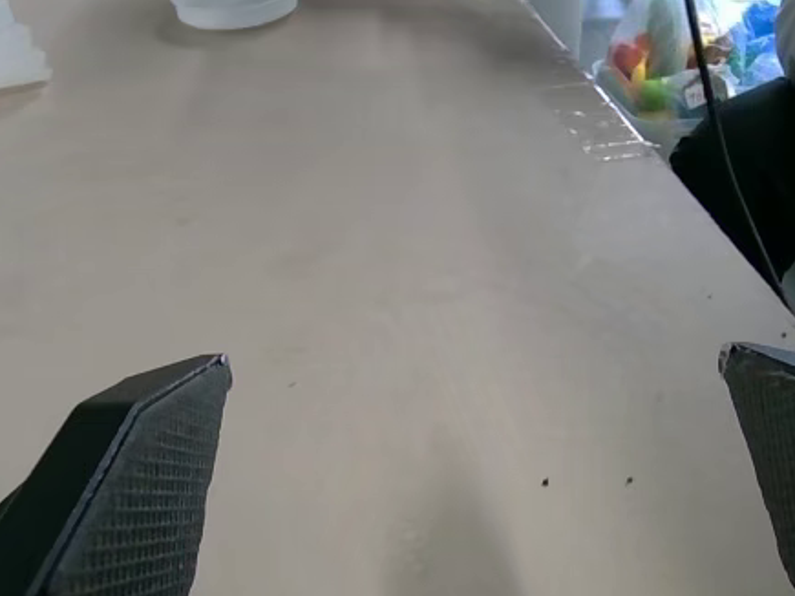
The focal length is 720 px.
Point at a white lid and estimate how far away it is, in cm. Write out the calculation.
Pixel: (223, 2)
Opposite edges: (172, 0), (296, 0)
Apparent size = 296 - 172 = 124 px
Actual size ≈ 7.0 cm
Distance = focal length · actual size / apparent size = 720 · 7.0 / 124 = 40.6 cm
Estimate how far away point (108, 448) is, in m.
0.070
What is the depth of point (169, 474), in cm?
8.0
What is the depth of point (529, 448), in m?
0.169
